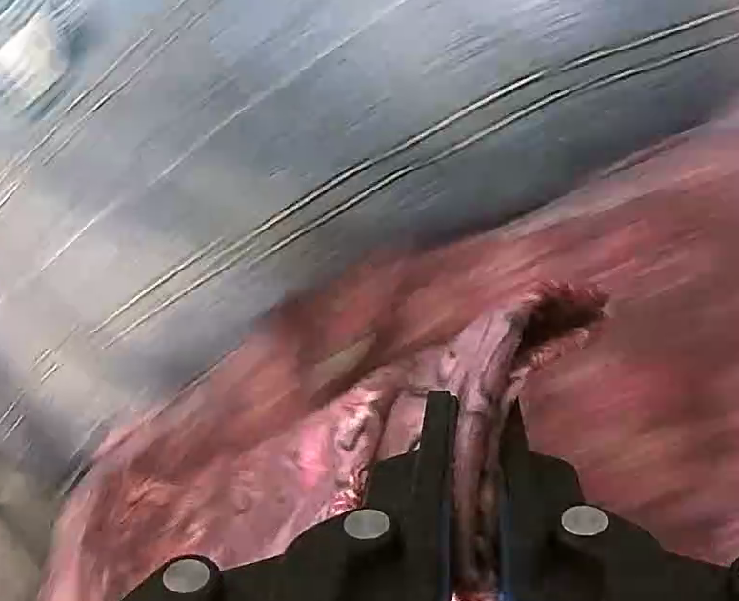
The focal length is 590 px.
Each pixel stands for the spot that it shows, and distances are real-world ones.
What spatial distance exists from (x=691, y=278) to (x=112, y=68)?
1.128 feet

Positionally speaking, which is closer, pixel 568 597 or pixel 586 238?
pixel 568 597

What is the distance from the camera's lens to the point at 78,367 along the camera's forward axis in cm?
47.4

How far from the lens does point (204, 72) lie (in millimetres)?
314

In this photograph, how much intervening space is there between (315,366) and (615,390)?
0.160m

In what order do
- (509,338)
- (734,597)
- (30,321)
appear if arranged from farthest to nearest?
(30,321) → (509,338) → (734,597)

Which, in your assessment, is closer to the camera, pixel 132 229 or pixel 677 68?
pixel 677 68

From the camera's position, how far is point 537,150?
0.958 ft

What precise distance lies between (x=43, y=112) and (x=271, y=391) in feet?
0.855

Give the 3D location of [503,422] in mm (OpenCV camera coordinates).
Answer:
(26, 25, 114)

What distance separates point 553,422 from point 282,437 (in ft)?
0.460

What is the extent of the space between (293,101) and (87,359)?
30.2 centimetres

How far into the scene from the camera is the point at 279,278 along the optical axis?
373 millimetres

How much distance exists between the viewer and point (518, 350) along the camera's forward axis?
0.398 ft

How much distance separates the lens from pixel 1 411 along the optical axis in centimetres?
54.0

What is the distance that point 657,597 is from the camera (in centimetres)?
5.9

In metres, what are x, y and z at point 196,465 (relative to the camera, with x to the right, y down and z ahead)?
(-0.101, 0.094, 0.317)

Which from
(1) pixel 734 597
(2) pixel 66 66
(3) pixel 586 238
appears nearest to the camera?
(1) pixel 734 597

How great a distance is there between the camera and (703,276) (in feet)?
0.564

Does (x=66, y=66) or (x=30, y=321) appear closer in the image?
(x=66, y=66)

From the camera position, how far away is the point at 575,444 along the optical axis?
163 mm

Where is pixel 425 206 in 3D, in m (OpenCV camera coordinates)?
(0.031, -0.053, 0.324)

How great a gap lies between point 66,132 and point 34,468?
0.392 meters
